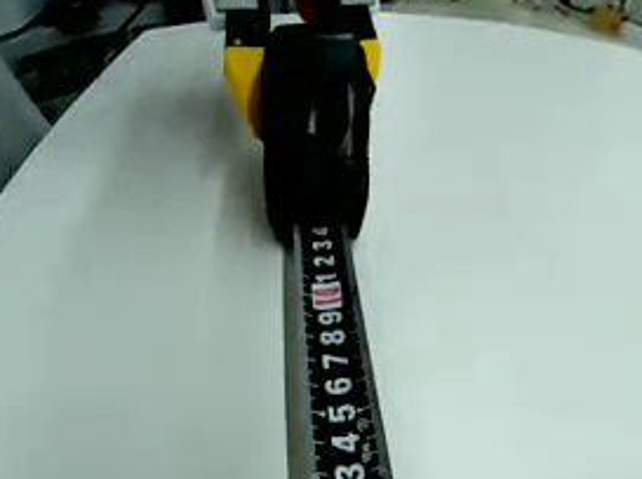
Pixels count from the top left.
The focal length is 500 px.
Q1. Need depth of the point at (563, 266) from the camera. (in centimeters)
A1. 20.2

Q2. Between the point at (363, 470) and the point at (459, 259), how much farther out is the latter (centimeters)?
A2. 8.3

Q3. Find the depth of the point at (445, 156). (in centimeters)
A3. 27.1

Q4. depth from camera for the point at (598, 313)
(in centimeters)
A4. 18.1

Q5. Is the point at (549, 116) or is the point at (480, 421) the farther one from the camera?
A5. point at (549, 116)

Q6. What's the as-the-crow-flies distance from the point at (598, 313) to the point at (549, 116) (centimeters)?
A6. 19.0

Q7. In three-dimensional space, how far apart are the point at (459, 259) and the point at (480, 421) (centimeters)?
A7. 7.8

